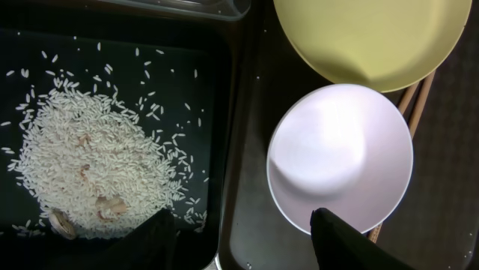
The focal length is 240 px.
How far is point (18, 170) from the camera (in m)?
0.195
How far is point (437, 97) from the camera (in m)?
0.244
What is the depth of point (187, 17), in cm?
19.9
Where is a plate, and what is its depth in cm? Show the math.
Location: (373, 43)
Edge pixels: (293, 46), (453, 46)
Apparent size = 453 - 293 = 160 px
Actual size ~ 15.0 cm
Depth = focal length * actual size / apparent size = 240 * 15.0 / 160 = 22.5 cm
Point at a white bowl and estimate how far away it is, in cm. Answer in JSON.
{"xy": [340, 162], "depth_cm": 23.1}
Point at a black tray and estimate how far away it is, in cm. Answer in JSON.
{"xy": [193, 47], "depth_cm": 20.5}
